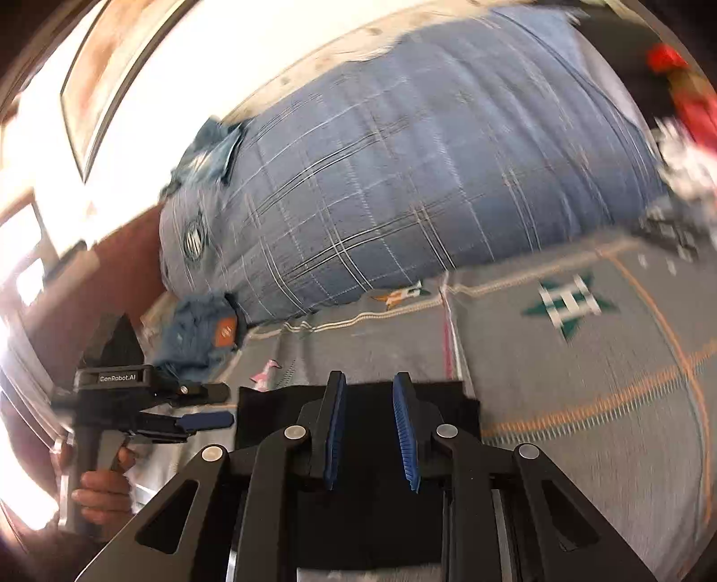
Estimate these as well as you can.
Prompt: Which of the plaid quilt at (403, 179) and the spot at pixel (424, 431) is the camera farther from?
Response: The plaid quilt at (403, 179).

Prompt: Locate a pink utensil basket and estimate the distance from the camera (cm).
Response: The camera can't see the pink utensil basket from here.

